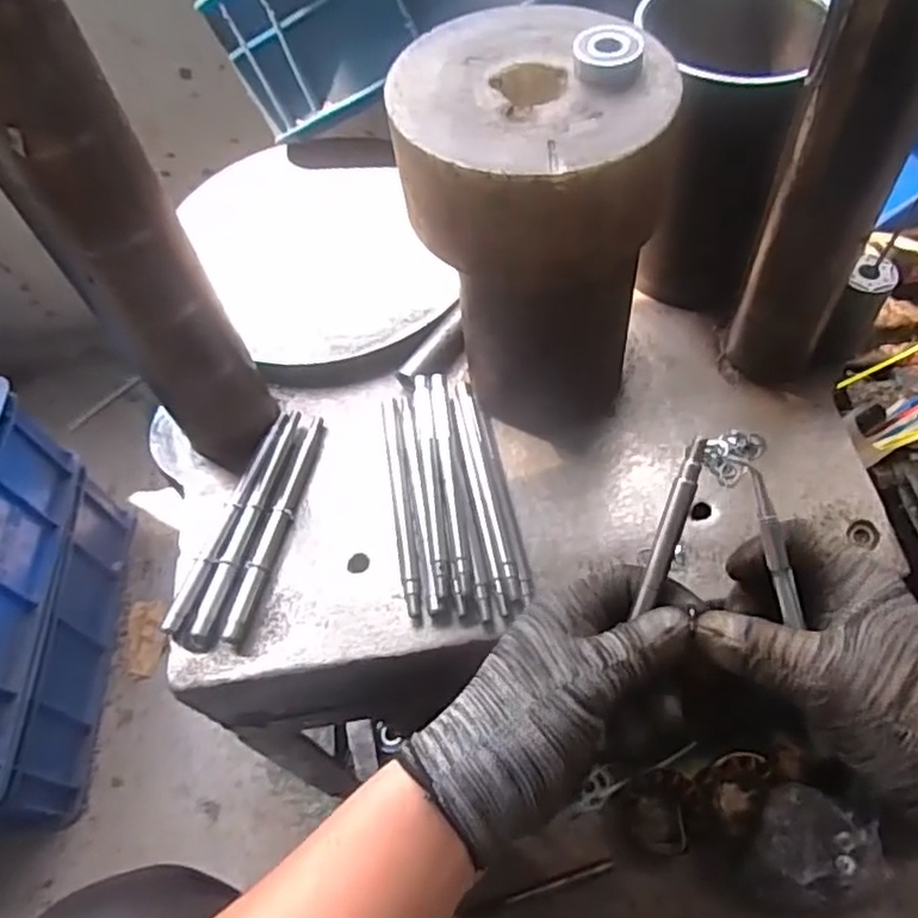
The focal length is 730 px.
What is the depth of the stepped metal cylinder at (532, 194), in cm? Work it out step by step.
Edges: (535, 5), (535, 435)
Real size ≈ 26.3 cm
Size in the image = 435 - 5 = 430 px
Depth = focal length · real size / size in the image = 730 · 26.3 / 430 = 44.6 cm
